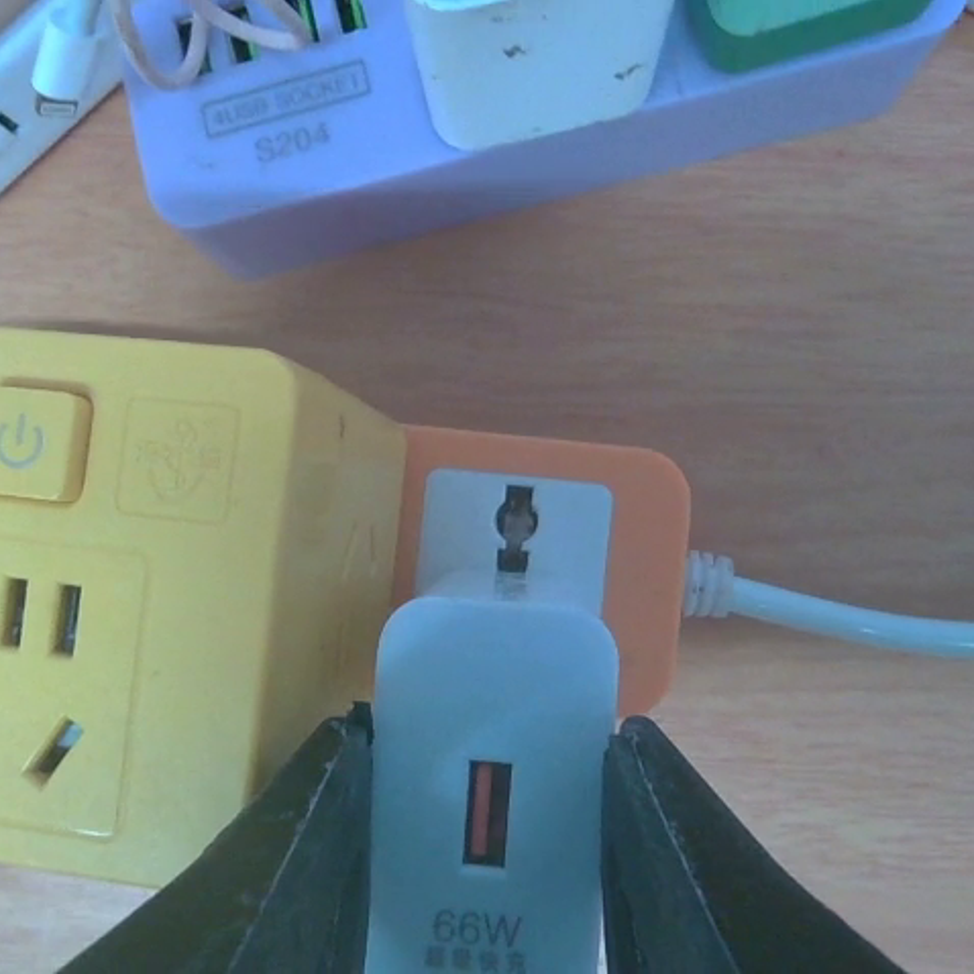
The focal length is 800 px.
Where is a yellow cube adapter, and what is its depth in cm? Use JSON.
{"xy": [115, 565], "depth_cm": 8.4}
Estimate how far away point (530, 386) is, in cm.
17.6
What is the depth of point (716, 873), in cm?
5.9
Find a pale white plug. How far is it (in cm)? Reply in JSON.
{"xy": [496, 669], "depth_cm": 8.4}
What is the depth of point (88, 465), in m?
0.085
